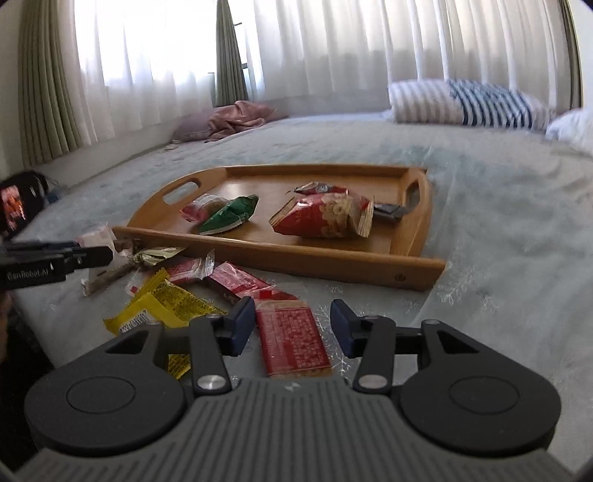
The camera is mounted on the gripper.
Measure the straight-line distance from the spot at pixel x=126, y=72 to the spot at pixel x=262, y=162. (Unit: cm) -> roughly 107.5 centimeters
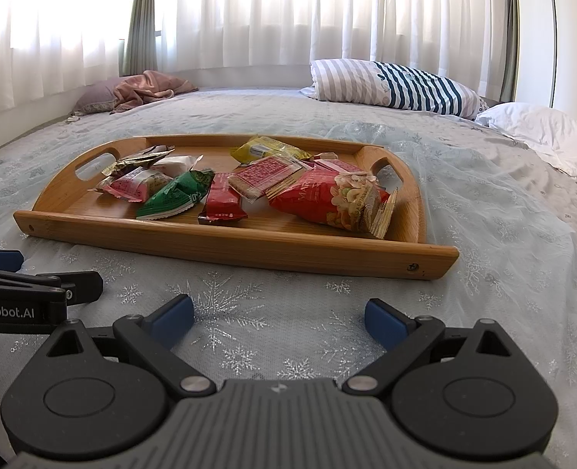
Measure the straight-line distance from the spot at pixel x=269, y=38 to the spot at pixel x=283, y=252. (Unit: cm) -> roughly 167.1 centimeters
